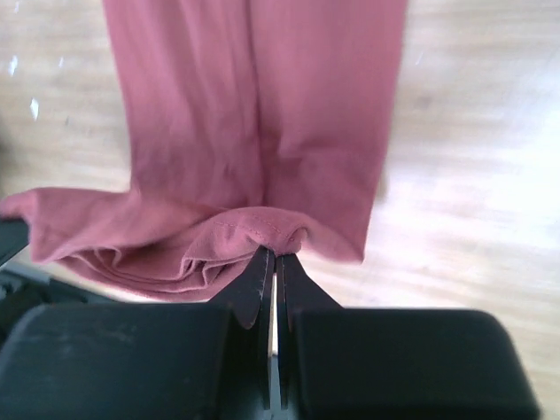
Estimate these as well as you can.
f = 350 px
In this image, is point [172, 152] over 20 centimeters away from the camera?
Yes
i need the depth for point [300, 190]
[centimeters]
23.7
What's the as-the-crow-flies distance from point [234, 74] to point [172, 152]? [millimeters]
88
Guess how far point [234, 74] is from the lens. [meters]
0.237
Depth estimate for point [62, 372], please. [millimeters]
31
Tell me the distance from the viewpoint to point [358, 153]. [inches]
8.9
